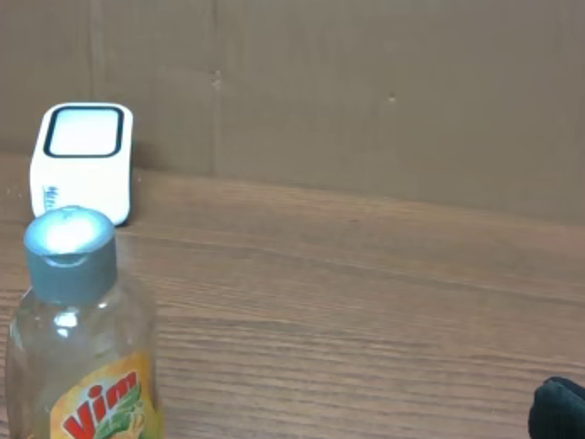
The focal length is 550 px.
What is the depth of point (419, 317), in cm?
42.7
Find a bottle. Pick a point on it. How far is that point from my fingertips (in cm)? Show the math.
Where the fingertips would meet: at (269, 403), depth ≈ 9.5 cm
Bottle: at (83, 404), depth ≈ 20.5 cm
Forward = object depth − fingertip depth = 20.5 − 9.5 = 11.0 cm
Right of the fingertips ≈ -7.1 cm
Down from the fingertips ≈ 4.1 cm
Total distance = √(forward² + right² + down²) = √(11.0² + (-7.1)² + 4.1²) = 13.7 cm
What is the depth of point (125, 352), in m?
0.210
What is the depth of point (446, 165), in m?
0.598
